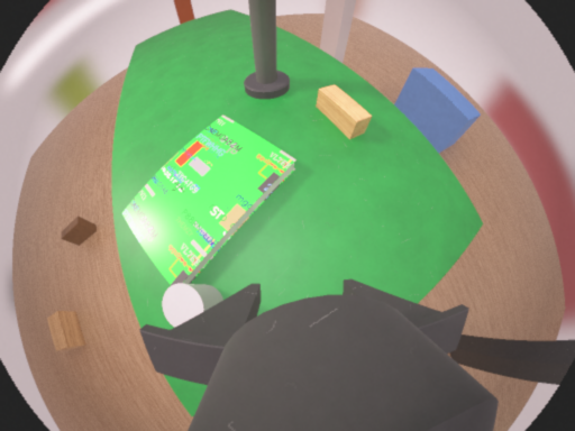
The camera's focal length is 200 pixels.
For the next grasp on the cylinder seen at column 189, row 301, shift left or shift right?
left
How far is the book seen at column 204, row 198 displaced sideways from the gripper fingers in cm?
11.1 to the left
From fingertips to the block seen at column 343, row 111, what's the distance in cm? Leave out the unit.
26.0
